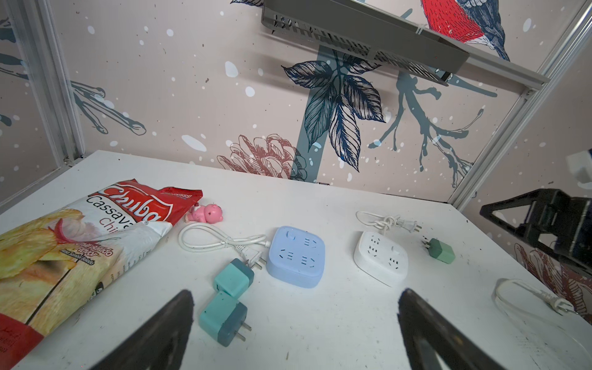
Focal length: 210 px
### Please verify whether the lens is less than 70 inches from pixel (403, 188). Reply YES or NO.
YES

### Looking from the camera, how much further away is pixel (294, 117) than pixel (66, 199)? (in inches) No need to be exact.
8 inches

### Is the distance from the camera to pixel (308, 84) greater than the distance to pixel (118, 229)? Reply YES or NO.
YES

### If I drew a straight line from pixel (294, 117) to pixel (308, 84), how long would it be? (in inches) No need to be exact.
3 inches

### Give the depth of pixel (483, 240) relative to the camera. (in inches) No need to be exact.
24 inches

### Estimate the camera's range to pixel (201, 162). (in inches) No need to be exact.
23 inches

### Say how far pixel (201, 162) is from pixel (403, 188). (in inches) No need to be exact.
27 inches

